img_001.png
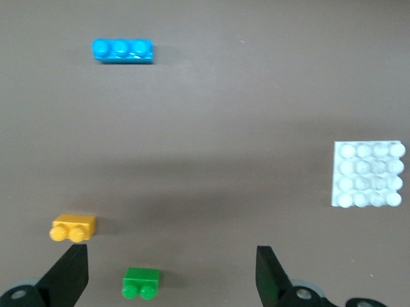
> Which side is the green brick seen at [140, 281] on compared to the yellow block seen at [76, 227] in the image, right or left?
Right.
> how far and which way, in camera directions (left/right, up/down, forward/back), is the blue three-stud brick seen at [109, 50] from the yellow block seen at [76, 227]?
7 cm right / 30 cm up / 4 cm back.
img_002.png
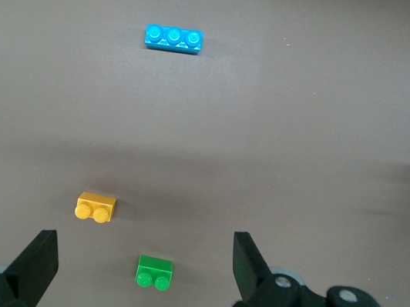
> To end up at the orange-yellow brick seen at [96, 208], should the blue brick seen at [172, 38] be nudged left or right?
Left.
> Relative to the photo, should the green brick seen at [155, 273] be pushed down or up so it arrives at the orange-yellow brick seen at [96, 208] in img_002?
Up.
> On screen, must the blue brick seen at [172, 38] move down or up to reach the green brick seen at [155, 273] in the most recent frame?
Down.
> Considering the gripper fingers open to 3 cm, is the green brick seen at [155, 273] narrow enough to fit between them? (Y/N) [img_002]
N.
